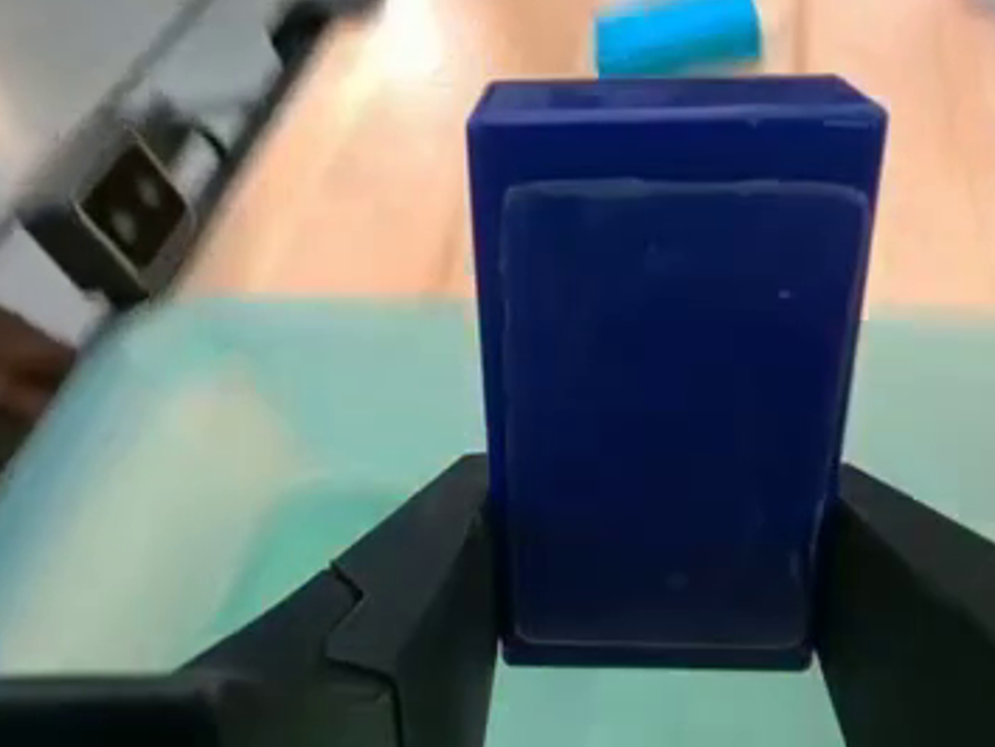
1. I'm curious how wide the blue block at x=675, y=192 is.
0.033 m, roughly.
